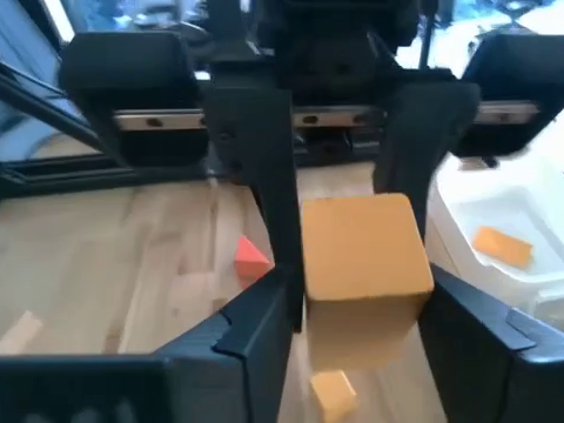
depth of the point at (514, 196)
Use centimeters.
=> About 51.3 cm from the camera.
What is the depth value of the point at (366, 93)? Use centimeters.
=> Looks like 15.2 cm.
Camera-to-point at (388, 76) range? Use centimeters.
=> Its depth is about 15.2 cm.
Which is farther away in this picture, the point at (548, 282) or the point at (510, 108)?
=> The point at (548, 282), it's more distant.
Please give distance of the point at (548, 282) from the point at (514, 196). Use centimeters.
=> I get 24.7 cm.
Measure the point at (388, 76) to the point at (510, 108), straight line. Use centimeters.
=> Around 5.4 cm, point to point.
